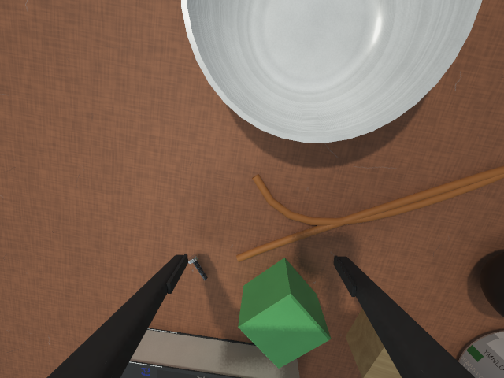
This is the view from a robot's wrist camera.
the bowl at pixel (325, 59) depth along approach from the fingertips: 2.2 cm
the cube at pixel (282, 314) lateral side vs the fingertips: right
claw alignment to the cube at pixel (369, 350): right by 8.6 cm, down by 7.6 cm
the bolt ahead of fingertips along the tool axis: 2.1 cm
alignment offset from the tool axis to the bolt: left by 5.3 cm, down by 2.1 cm
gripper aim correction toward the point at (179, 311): left by 7.5 cm, down by 7.4 cm
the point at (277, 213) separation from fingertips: 3.9 cm
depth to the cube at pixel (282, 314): 14.4 cm
